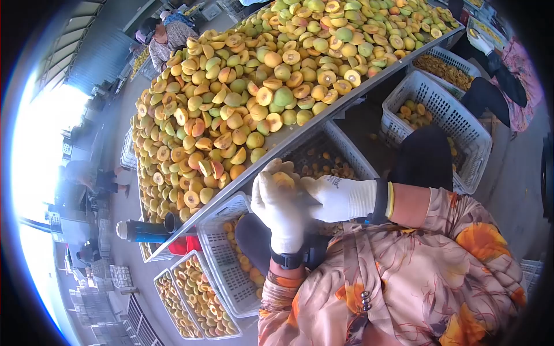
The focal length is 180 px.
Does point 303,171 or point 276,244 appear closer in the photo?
point 276,244

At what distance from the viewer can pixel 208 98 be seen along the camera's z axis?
0.55m

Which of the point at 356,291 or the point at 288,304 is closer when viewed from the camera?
the point at 356,291

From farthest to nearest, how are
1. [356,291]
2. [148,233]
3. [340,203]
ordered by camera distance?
[148,233] > [340,203] > [356,291]

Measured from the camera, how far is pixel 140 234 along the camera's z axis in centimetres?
53.6

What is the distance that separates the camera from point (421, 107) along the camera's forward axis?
697mm

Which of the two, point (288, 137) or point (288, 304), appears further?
point (288, 137)

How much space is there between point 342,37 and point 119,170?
9.406 feet

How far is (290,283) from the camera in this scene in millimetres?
297

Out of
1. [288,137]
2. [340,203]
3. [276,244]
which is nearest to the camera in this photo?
[340,203]

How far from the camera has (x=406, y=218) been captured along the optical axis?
0.23 metres

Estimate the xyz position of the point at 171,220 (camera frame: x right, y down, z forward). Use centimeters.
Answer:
(-50.6, 18.4, 65.7)

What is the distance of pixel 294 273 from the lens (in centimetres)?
30.4

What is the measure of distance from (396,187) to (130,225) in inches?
34.64

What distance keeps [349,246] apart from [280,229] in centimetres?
13.5

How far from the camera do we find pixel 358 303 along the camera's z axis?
0.590 feet

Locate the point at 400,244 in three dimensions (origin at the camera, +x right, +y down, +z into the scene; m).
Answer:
(0.177, 0.102, 0.218)

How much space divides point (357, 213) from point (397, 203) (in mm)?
68

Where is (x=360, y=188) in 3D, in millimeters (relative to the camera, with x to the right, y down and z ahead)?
(122, 16, 269)

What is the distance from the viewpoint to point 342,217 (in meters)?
0.28

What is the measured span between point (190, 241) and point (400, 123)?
117.2 cm

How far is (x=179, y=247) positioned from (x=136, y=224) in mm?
478

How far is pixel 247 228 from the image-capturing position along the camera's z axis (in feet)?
1.47
